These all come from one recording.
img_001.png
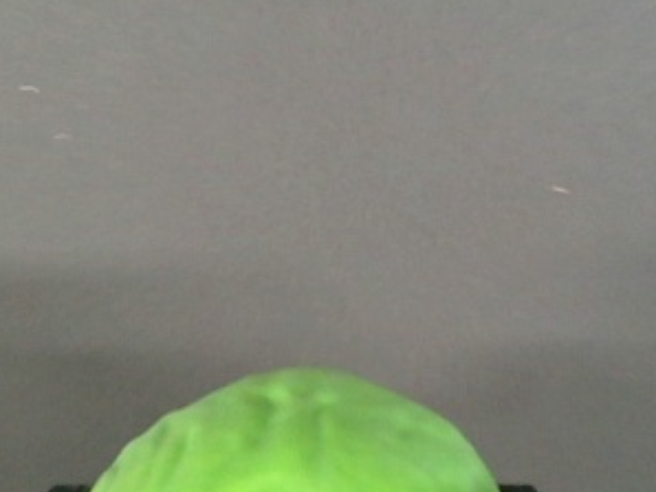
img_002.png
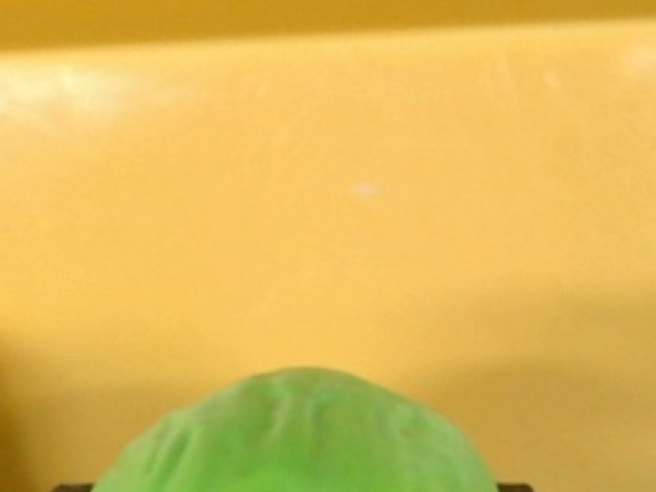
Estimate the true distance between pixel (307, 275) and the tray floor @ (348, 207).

2.1 cm or so.

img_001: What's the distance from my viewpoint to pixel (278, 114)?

Estimated at 26.2 cm.

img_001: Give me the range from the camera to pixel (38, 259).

Pixel (38, 259) sits about 27.0 cm away.

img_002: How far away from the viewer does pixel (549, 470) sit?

Roughly 22.2 cm.

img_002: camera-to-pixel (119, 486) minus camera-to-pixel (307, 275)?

Roughly -10.0 cm.

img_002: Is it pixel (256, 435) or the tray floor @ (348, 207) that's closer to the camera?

Pixel (256, 435), by the look of it.

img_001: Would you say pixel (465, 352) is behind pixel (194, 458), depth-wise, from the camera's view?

Yep.

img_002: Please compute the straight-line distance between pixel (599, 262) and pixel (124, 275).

roughly 12.2 cm

